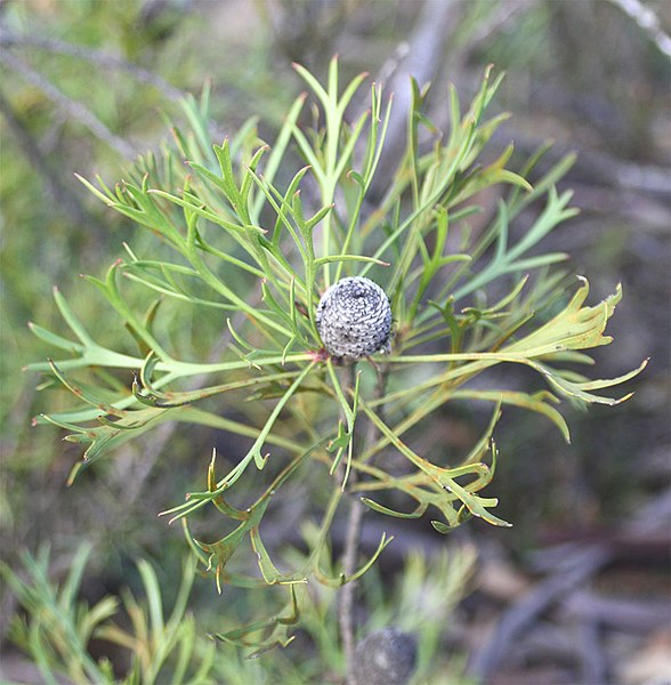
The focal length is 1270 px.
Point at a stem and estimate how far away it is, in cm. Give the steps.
Position in the image: (354, 542)
Endpoints: (347, 682), (370, 360)
Size in the image = √((370 − 347)² + (682 − 360)²) = 323 px
Real size ≈ 8.7 cm
Depth = focal length × real size ÷ size in the image = 1270 × 8.7 ÷ 323 = 34.2 cm
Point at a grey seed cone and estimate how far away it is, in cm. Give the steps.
Position in the image: (354, 319)
Endpoints: (354, 276), (354, 359)
Size in the image = 359 − 276 = 83 px
Real size ≈ 1.9 cm
Depth = focal length × real size ÷ size in the image = 1270 × 1.9 ÷ 83 = 29.1 cm
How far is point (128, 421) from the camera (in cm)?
29.8
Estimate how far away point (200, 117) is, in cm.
35.6
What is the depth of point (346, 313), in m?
0.295
